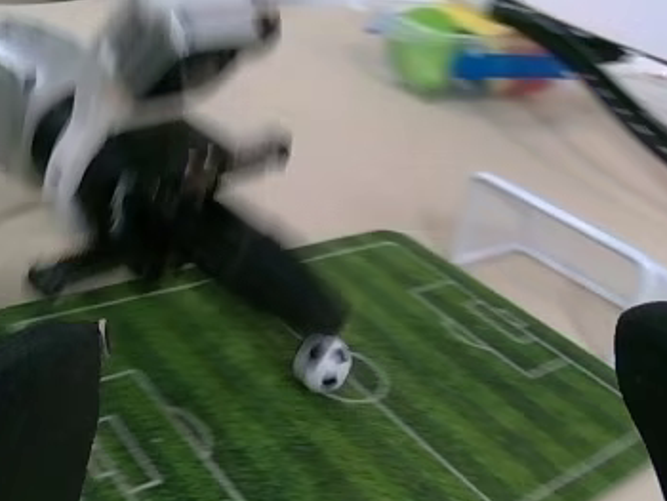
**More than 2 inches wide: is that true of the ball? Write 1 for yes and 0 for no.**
0

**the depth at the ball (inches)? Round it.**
11 inches

